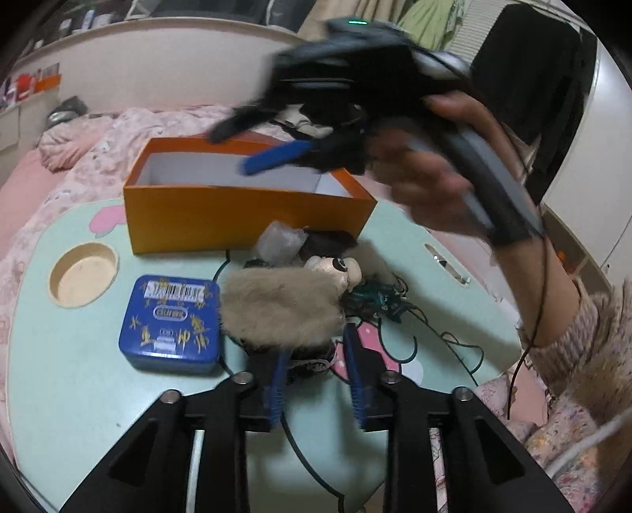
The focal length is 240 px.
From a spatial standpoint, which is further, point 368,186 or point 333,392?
point 368,186

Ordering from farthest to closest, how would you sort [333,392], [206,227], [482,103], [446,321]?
[446,321] > [206,227] > [333,392] > [482,103]

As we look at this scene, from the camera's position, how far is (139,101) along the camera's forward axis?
786mm

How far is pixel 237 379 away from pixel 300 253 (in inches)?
6.22

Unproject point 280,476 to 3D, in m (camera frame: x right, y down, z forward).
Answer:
(-0.020, 0.119, 0.100)

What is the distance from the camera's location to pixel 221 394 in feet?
0.229

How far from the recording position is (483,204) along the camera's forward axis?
0.114 meters

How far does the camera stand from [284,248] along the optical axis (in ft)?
0.692

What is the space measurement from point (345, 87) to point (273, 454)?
0.703 ft

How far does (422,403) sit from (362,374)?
2.6cm

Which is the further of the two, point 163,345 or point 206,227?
point 206,227

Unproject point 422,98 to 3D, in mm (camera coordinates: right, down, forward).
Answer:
(64, -103, 110)

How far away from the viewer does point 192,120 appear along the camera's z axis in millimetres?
461

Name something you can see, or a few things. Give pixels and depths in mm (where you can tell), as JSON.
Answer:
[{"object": "open orange box", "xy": [245, 213], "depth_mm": 201}, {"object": "mint lap table", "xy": [79, 375]}, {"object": "blue tin", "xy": [172, 324], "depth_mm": 128}, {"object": "crumpled clear wrapper", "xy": [281, 241]}, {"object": "beige furry toy", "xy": [281, 312], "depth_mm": 120}]

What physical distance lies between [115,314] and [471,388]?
0.323 meters

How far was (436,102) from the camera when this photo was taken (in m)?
0.100

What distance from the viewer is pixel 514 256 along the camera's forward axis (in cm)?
11.2

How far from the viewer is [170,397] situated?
61mm
